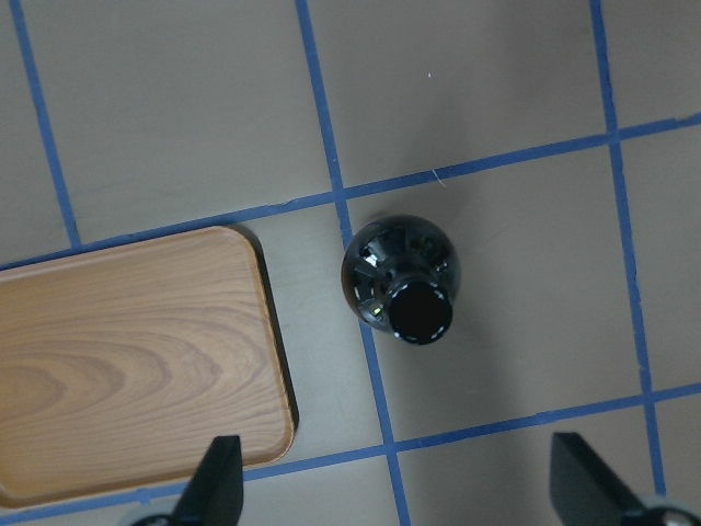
depth from camera for the surface at <249, 388>
1: 47.1 cm
2: 26.0 cm
-> 1: 47.1 cm
Guess how far the surface at <61, 464> is from the lens.
1: 23.5 cm
2: 100.1 cm
3: 48.5 cm
-> 3: 48.5 cm
Work out how far the surface at <399, 50> is from the surface at <386, 507>.
1: 22.0 cm
2: 41.8 cm
-> 2: 41.8 cm
What's the distance from my viewpoint to the surface at <302, 38>?
1: 26.7 cm
2: 43.0 cm
-> 2: 43.0 cm
